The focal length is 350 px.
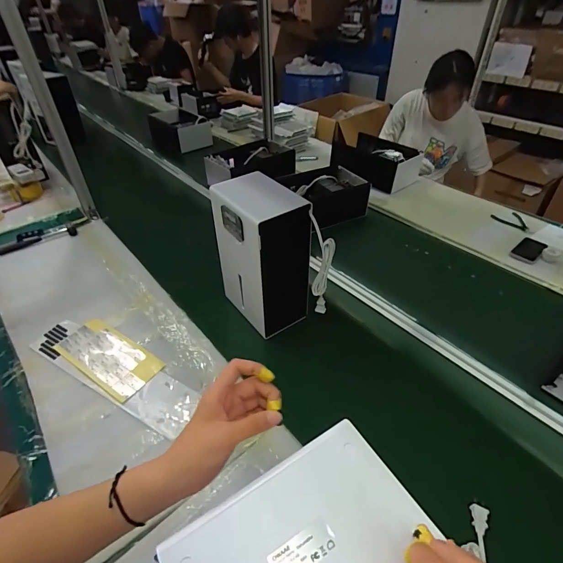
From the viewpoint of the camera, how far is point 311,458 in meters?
0.332

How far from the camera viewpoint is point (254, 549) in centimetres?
29.0

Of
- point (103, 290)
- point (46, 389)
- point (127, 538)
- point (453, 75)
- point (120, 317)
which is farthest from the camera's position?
point (453, 75)

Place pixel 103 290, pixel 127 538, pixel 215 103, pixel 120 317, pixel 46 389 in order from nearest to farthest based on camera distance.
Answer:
pixel 127 538 < pixel 46 389 < pixel 120 317 < pixel 103 290 < pixel 215 103

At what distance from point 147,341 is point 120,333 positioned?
0.273ft

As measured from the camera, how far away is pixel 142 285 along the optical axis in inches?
41.89

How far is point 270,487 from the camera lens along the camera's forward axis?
318 mm

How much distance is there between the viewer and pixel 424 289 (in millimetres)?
1130

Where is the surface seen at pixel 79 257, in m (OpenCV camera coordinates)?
(-0.675, -0.082, 1.183)

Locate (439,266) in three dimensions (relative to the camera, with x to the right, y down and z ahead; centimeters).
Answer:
(50.3, -4.7, 113.0)

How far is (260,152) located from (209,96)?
3.286ft

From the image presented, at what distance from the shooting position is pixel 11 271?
113.9 centimetres

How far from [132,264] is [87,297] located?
16.8 cm

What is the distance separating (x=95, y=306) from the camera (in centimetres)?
101.4

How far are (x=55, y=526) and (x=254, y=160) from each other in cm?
148.3

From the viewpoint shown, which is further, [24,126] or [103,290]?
[24,126]

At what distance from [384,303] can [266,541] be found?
2.577ft

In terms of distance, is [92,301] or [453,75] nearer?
[92,301]

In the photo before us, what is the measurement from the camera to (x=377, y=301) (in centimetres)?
99.4

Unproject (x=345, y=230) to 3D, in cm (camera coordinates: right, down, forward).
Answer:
(23.8, -19.0, 132.4)

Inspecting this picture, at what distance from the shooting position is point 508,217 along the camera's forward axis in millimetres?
1314

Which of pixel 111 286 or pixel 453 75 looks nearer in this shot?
pixel 111 286

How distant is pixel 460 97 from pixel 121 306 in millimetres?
1559
